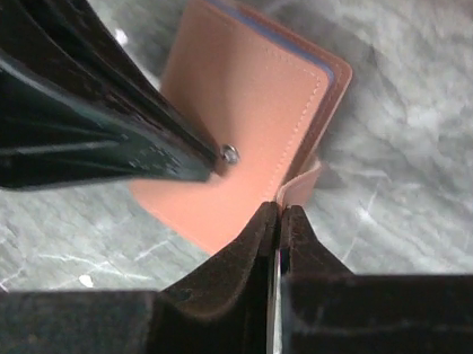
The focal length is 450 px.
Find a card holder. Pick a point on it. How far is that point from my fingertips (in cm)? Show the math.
Where the fingertips would meet: pixel (290, 208), depth ~ 14.9 cm
Card holder: pixel (260, 90), depth ~ 17.1 cm
Ahead = object depth - fingertip depth = 17.1 - 14.9 = 2.2 cm
Right of the fingertips ~ -1.2 cm
Down from the fingertips ~ -4.3 cm
Straight-line distance = sqrt(ahead**2 + right**2 + down**2) = sqrt(2.2**2 + (-1.2)**2 + (-4.3)**2) = 5.0 cm
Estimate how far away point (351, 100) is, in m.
0.185
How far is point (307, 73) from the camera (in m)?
0.161
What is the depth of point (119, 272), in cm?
26.9
